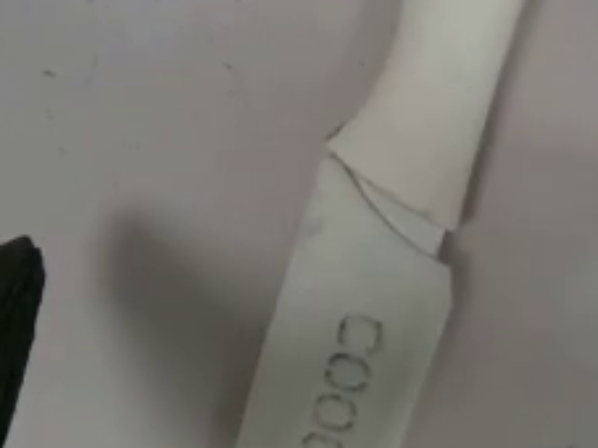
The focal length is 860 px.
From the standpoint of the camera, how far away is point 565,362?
142mm

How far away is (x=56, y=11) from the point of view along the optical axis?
14.1cm

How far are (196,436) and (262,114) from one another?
0.055m

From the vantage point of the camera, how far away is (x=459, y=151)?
0.434ft

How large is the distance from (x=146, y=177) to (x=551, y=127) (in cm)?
6.6

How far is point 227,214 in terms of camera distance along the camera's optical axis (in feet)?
0.462

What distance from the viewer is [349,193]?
133 mm

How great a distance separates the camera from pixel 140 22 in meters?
0.141

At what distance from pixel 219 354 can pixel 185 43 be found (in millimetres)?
51

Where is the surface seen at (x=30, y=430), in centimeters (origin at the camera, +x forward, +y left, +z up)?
(14.7, 4.6, -3.6)

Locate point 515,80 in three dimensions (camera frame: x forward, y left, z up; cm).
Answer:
(13.8, -3.4, 2.3)

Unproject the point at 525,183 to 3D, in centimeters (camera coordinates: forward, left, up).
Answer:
(13.9, -3.7, 0.6)

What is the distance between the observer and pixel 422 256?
134mm

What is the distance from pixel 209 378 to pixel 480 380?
0.045 m

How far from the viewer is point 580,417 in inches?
5.62

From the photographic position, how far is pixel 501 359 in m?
0.142

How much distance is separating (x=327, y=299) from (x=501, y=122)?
40mm

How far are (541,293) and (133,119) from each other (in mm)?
73
